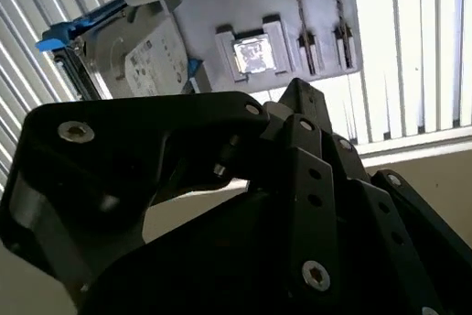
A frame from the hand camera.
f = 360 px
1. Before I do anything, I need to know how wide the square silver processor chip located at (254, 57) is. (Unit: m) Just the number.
0.036
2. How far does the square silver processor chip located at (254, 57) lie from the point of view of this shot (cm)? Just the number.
35.3
